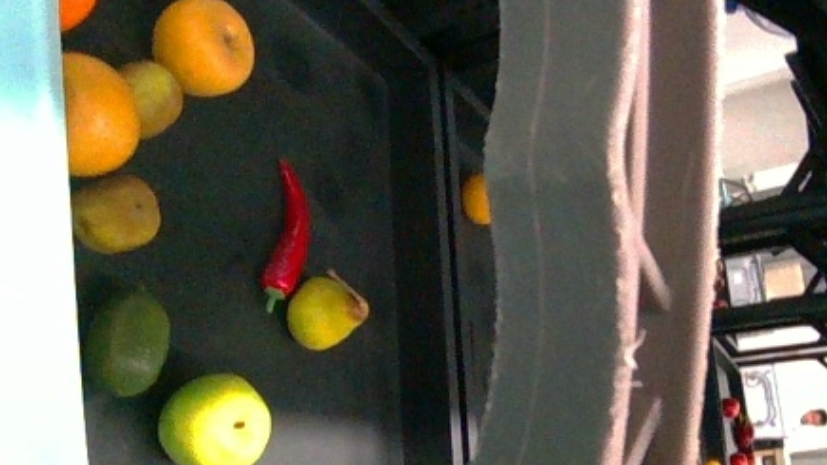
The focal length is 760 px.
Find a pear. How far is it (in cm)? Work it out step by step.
Position in the image: (329, 312)
Endpoints: (296, 340), (348, 287)
Size in the image = √((348 - 296)² + (340 - 287)²) = 74 px
Physical size ≈ 7.2 cm
Depth = focal length × physical size / size in the image = 760 × 7.2 / 74 = 73.9 cm
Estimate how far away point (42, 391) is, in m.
0.215
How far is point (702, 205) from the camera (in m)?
0.067
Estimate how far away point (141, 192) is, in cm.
55.6
